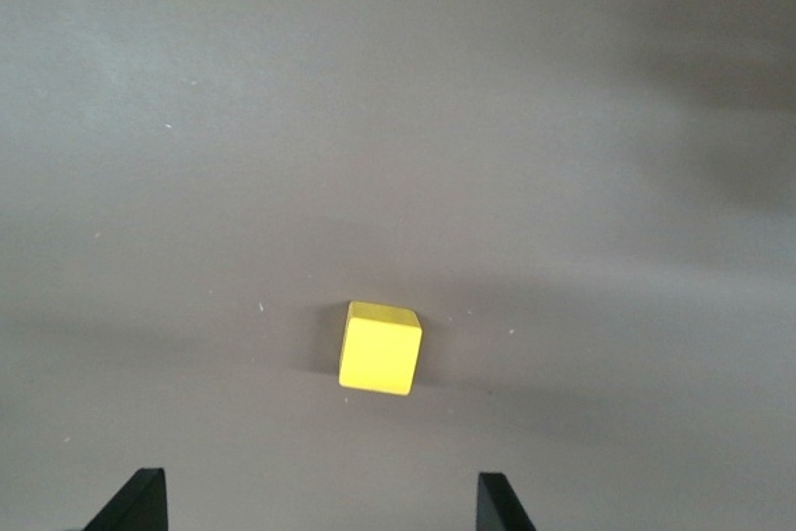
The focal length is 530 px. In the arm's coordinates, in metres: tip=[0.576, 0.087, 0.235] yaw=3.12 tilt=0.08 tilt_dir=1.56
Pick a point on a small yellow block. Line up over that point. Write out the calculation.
Small yellow block: pixel (383, 334)
Where the gripper would land: (343, 309)
Offset right in the image ~ 0.027 m
Offset up in the image ~ -0.006 m
Image right, in the arm's axes = (cos(yaw), sin(yaw)) = (cos(3.12), sin(3.12)) = (-1.000, 0.022)
Image up, in the arm's axes = (-sin(yaw), cos(yaw)) = (-0.022, -1.000)
Move = offset right * image right + offset up * image up = 0.027 * (-1.000, 0.022) + (-0.006) * (-0.022, -1.000) = (-0.027, 0.007) m
Goal = tip + move = (0.576, 0.087) + (-0.027, 0.007) = (0.549, 0.094) m
Distance to move = sqrt((-0.027)**2 + 0.007**2) = 0.028 m
Lined up already (within 0.02 m)? 0.028 >= 0.02, so no
